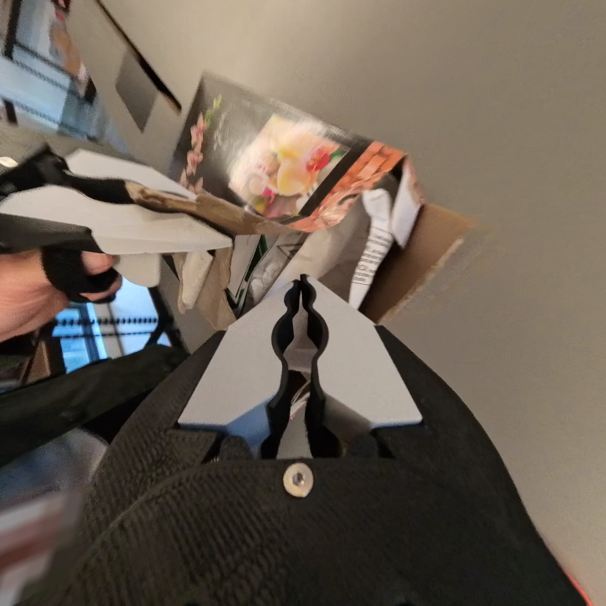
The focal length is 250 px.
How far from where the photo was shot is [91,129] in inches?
114.41

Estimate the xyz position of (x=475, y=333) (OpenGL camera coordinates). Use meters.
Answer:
(0.121, -0.022, -0.178)

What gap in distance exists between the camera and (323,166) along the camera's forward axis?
0.517 feet

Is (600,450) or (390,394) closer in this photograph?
(390,394)

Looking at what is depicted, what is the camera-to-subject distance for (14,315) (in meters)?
0.157

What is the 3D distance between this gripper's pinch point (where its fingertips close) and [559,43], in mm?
218

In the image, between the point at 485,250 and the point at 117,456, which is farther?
the point at 485,250

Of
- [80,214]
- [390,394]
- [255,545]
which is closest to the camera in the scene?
[255,545]

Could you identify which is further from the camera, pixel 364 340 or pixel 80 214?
pixel 80 214

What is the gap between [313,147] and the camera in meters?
0.163

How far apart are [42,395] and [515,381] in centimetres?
43.2

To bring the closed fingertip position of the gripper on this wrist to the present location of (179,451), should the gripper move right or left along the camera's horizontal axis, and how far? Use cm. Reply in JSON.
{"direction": "left", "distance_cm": 2.7}

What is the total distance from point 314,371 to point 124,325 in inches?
80.55

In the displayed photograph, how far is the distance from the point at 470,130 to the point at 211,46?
0.473 meters

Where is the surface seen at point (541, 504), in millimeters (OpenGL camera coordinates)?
(146, -124, -156)

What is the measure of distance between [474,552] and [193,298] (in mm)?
232

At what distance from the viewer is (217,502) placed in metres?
0.047

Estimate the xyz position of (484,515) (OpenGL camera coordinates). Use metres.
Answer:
(0.034, -0.040, -0.047)

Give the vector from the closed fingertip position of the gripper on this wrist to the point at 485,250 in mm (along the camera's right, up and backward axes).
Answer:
(128, 23, -22)

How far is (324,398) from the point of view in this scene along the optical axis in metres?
0.070

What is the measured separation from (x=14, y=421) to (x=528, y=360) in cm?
42.7

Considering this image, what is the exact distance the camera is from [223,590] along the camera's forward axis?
0.124 ft

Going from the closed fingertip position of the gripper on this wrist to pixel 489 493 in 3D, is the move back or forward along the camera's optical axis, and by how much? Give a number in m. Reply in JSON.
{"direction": "back", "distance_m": 0.102}

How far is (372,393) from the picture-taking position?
72mm

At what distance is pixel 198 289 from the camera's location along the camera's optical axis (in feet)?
0.739

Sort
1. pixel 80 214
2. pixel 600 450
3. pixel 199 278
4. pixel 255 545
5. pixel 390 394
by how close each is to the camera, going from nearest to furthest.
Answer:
pixel 255 545 < pixel 390 394 < pixel 80 214 < pixel 600 450 < pixel 199 278

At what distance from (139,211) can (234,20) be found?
1.522 ft
